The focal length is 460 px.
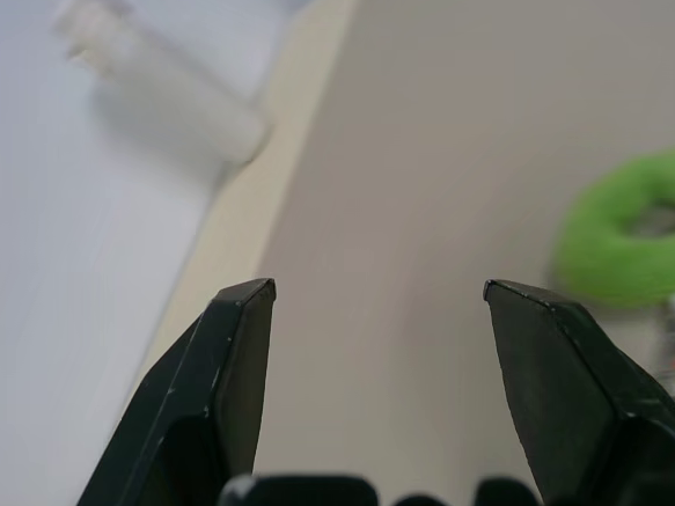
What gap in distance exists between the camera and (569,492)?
67mm

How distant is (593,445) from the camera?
0.204 feet

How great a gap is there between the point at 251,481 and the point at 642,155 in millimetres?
214

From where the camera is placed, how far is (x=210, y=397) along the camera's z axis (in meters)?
0.060

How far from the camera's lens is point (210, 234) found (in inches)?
25.67

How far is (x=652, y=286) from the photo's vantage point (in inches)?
6.66

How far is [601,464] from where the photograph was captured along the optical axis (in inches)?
2.44

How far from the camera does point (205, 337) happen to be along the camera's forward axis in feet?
0.227

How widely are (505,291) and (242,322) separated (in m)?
0.055

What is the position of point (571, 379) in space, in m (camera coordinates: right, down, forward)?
(0.035, 0.019, 0.067)

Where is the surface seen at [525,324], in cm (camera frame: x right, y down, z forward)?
(3.5, 1.3, 8.3)

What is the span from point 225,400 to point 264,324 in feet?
0.086

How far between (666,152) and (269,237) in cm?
37.1

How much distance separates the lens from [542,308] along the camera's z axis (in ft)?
0.253

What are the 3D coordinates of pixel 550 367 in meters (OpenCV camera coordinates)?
(0.035, 0.019, 0.073)

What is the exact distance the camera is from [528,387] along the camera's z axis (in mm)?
81
